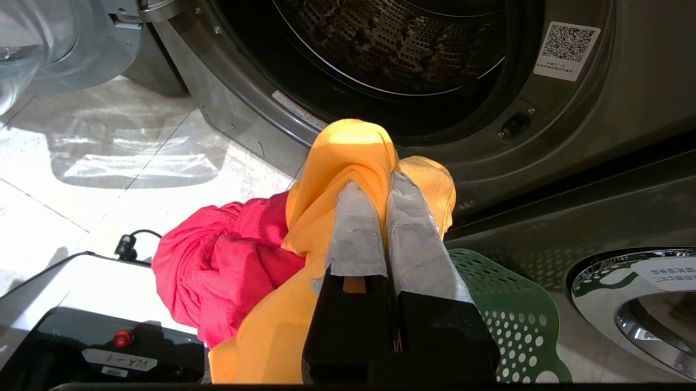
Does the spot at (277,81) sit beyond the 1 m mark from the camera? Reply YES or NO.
NO
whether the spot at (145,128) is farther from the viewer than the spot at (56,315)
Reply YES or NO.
YES
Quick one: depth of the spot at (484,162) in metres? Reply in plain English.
Somewhere near 0.489 m.
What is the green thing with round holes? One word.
Basket
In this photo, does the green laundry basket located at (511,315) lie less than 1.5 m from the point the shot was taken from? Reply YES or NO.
YES
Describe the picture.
A gripper with pale-wrapped jaws holds a yellow-orange cloth in front of an open front-loading washing machine, with a red cloth and a green basket nearby.
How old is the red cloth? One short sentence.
I can't tell its age from the photo.
